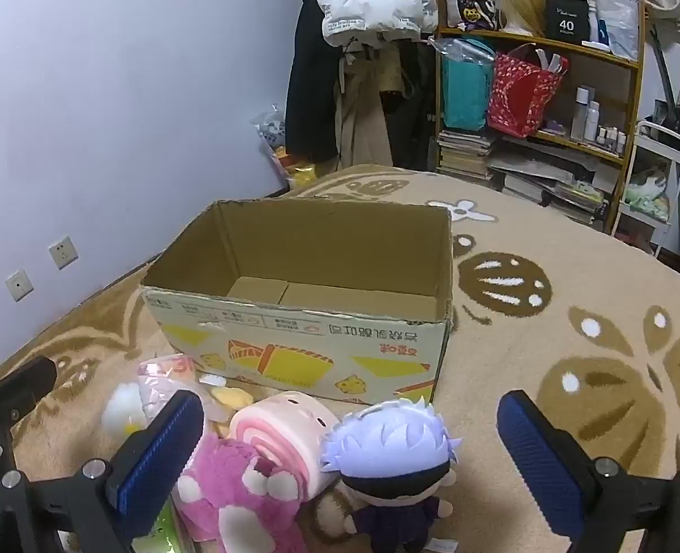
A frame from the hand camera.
From the look of it, the spot at (x=216, y=473) is 172 millimetres from the camera.
When the pink roll plush at pixel (x=290, y=443) and the magenta bear at pixel (x=251, y=517) are compared by distance to the camera, the closer is the magenta bear.
The spot at (x=315, y=183) appears at a camera distance of 702 millimetres.
In the depth comparison of the spot at (x=89, y=362) and the spot at (x=297, y=141), the closer one is the spot at (x=89, y=362).
